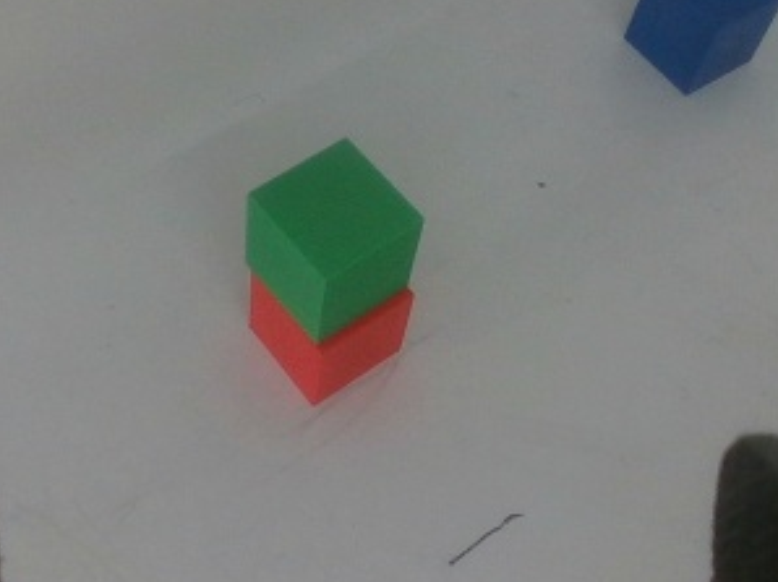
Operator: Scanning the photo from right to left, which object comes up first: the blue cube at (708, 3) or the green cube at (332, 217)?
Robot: The blue cube
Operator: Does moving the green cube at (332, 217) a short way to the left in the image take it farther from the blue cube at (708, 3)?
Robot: Yes
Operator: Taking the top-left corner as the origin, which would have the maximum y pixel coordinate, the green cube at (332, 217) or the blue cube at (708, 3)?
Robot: The green cube
